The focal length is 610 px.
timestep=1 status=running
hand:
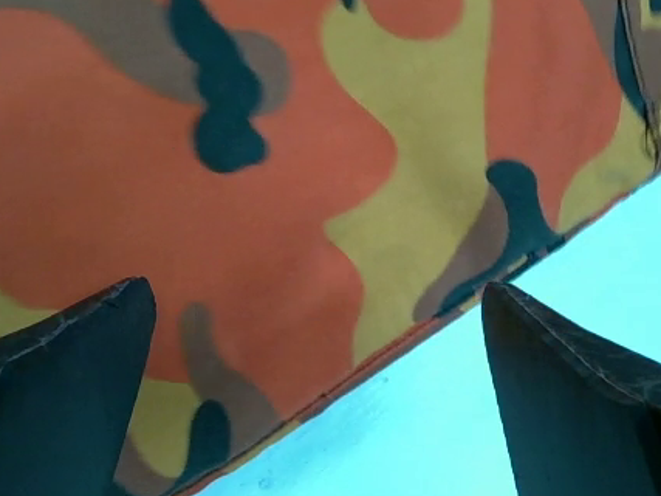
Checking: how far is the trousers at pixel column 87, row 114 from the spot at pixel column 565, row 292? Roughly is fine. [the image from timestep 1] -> 7 inches
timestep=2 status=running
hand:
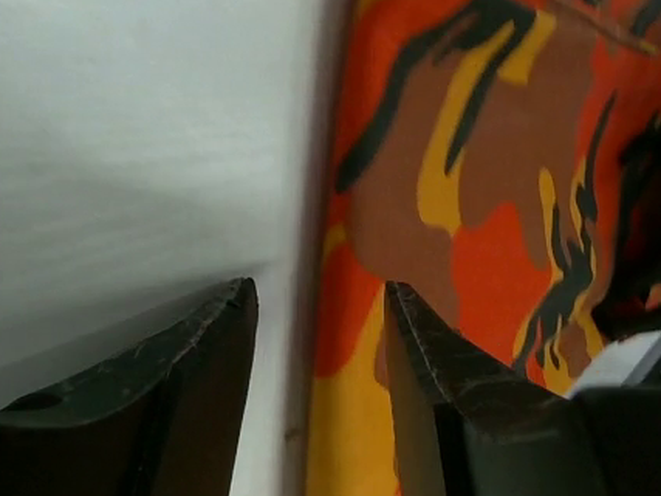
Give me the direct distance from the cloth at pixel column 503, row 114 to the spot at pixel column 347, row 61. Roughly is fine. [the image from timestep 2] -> 3 inches
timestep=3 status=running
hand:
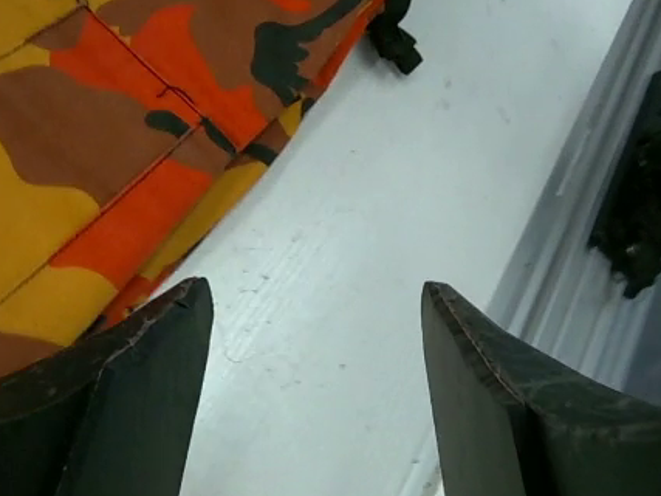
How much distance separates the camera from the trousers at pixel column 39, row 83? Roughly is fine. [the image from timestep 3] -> 10 inches
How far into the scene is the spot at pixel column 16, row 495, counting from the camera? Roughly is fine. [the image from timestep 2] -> 2 inches
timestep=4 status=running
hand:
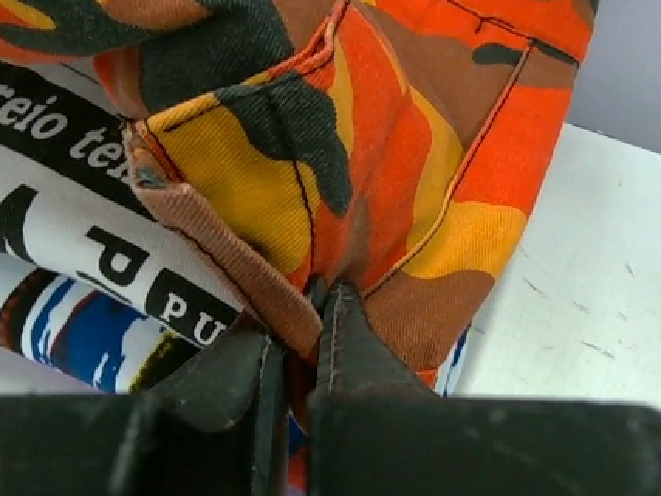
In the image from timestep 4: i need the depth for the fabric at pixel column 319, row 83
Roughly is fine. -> 4 inches
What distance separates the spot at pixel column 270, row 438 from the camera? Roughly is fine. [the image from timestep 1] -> 8 inches
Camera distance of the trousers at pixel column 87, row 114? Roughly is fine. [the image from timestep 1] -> 6 inches
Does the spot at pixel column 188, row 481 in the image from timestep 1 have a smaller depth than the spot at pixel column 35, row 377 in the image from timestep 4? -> Yes
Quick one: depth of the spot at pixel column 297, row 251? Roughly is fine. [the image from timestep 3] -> 13 inches
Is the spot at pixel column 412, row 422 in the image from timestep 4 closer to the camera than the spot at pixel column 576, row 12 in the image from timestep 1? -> Yes
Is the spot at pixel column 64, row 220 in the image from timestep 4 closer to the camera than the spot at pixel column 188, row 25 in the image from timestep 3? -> Yes
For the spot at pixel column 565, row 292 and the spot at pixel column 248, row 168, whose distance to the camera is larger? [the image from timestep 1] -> The spot at pixel column 565, row 292
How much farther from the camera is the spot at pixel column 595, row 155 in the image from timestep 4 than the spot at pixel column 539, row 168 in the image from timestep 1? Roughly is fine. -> 7 inches
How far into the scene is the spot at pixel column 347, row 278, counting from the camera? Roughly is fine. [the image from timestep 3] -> 14 inches
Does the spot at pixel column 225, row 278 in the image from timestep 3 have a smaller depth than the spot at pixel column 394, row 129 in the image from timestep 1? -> No
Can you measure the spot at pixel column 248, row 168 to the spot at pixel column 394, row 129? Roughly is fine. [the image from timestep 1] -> 2 inches
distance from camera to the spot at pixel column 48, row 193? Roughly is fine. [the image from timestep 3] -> 9 inches
